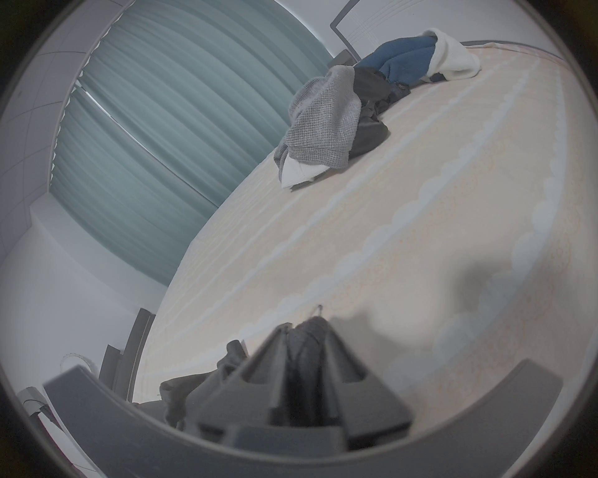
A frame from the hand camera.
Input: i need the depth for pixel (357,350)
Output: Looks like 7.4 centimeters.
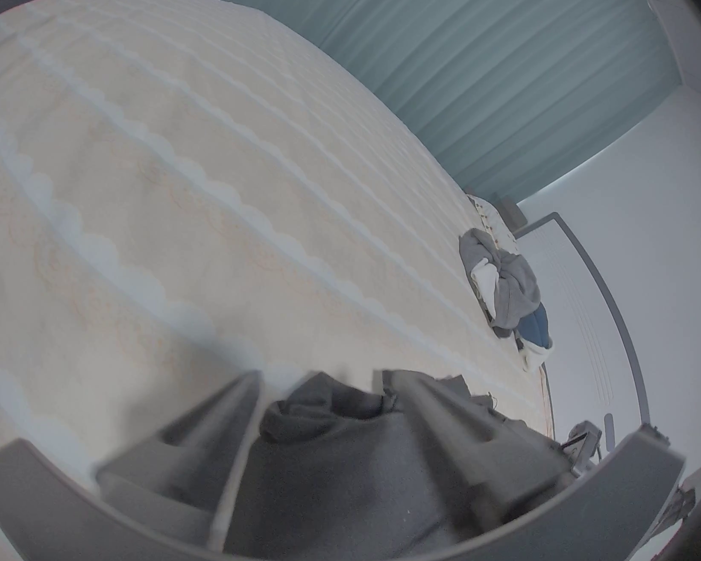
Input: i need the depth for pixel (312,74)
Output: Looks like 37.9 centimeters.
